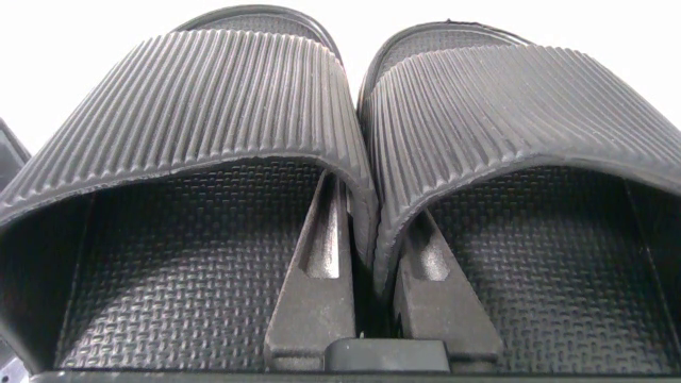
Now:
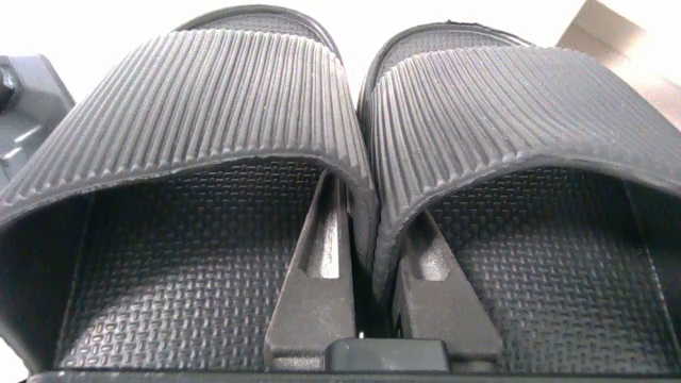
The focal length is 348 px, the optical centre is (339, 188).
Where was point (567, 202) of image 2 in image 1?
moved
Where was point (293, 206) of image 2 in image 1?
moved
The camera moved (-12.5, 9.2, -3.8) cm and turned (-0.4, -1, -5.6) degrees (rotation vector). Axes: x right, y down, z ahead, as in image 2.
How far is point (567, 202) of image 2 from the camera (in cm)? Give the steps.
Same point in image 1: it moved, so can't triangulate
Depth ≈ 11.8 cm
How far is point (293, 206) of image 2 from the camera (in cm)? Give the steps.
Same point in image 1: it moved, so can't triangulate
Depth ≈ 11.1 cm
